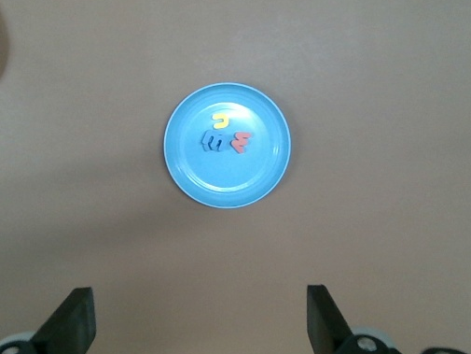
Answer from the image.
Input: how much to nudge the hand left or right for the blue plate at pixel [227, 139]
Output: My estimate is 1.7 centimeters to the right.
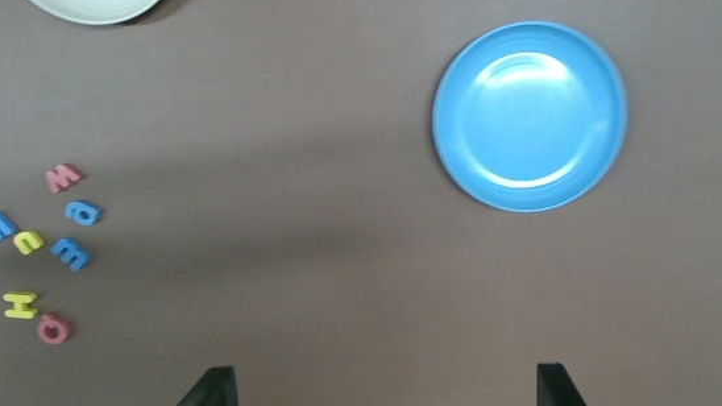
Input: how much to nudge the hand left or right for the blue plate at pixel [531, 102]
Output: My estimate is 13.1 centimeters to the right.
